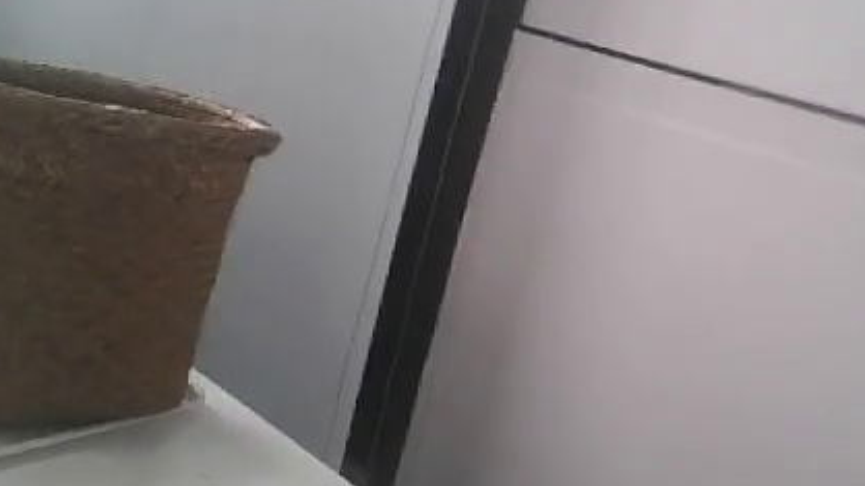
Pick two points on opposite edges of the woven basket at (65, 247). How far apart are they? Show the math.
True span ≈ 26.8 cm
Edge pixels: (36, 428), (94, 73)
Apparent span = √((94 - 36)² + (428 - 73)²) = 360 px
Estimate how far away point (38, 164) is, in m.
0.614
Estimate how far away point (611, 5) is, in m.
1.045
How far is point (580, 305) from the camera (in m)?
1.070
